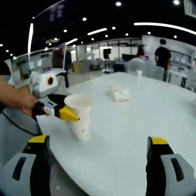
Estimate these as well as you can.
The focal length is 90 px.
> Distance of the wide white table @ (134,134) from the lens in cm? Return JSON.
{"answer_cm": 26.2}
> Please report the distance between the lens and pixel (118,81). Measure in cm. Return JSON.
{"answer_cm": 82.0}
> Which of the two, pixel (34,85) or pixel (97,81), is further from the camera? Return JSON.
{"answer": "pixel (97,81)"}
